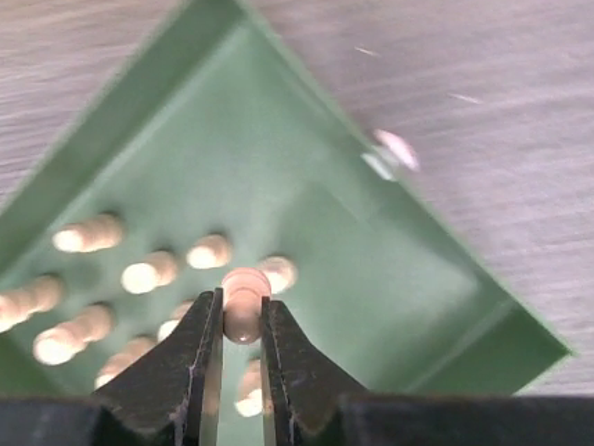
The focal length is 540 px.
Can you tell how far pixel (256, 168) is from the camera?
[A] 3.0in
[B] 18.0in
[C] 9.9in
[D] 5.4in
C
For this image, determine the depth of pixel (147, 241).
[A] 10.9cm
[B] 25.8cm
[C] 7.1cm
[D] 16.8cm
B
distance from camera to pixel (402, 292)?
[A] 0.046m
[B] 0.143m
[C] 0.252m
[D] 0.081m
C
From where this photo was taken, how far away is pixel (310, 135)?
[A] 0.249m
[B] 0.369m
A
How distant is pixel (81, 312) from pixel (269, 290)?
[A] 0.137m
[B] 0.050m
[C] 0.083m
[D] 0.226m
A
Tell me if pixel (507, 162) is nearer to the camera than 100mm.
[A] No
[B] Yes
A
